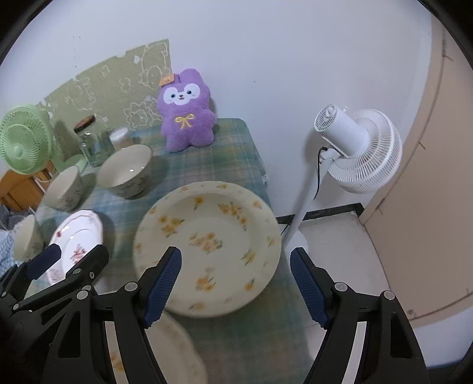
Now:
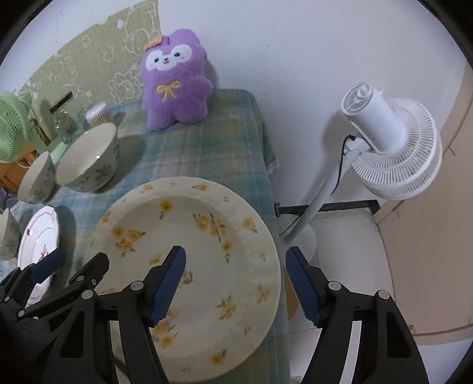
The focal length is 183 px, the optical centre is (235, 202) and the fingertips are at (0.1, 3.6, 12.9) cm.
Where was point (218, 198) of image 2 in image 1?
[234, 192]
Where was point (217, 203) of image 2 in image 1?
[234, 195]
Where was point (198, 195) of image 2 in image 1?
[220, 191]
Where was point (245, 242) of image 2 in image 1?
[255, 215]
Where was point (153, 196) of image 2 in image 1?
[189, 194]
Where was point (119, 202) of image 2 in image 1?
[163, 200]
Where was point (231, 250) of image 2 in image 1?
[246, 223]
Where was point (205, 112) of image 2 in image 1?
[211, 138]
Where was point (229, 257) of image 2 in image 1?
[246, 227]
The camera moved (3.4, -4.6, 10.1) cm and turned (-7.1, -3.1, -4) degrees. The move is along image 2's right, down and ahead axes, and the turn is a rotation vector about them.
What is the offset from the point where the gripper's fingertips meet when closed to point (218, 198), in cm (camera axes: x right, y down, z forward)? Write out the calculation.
Match in image 1: (234, 192)
Lens distortion: small
With the camera's turn undone = (234, 192) rotated by (7.1, 3.1, 4) degrees = (245, 169)
Shift in y = 169 − 198 = -29 px
Pixels from centre = 169 − 202 = -33 px
Depth = (focal length × move down − pixels from centre × move ahead) / shift = (183 × (-4.6) − (-33) × 10.1) / (-29) = (-841.8 − (-333.3)) / (-29) = -508.5 / (-29) = 17.5 cm
Right of the camera = (x − centre x) × depth / focal length = (218 − 235) × 17.5 / 183 = -1.6 cm
Down from the camera = (y − centre y) × depth / focal length = (198 − 202) × 17.5 / 183 = -0.4 cm
Offset = (right, down, depth) − fingertips = (-1.6, -0.4, 17.5) − (0.1, 3.6, 12.9) = (-1.7, -4.0, 4.6) cm
Is that point where the fingertips would close? no
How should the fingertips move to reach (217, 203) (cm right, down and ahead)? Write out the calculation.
Match in image 1: (234, 195)
Lens distortion: small
With the camera's turn undone = (234, 195) rotated by (7.1, 3.1, 4) degrees = (245, 172)
Shift in y = 172 − 203 = -31 px
Pixels from centre = 172 − 202 = -30 px
Depth = (focal length × move down − pixels from centre × move ahead) / shift = (183 × (-4.6) − (-30) × 10.1) / (-31) = (-841.8 − (-303)) / (-31) = -538.8 / (-31) = 17.4 cm
Right of the camera = (x − centre x) × depth / focal length = (217 − 235) × 17.4 / 183 = -1.7 cm
Down from the camera = (y − centre y) × depth / focal length = (203 − 202) × 17.4 / 183 = 0.1 cm
Offset = (right, down, depth) − fingertips = (-1.7, 0.1, 17.4) − (0.1, 3.6, 12.9) = (-1.8, -3.5, 4.5) cm
Is that point where the fingertips would close? no
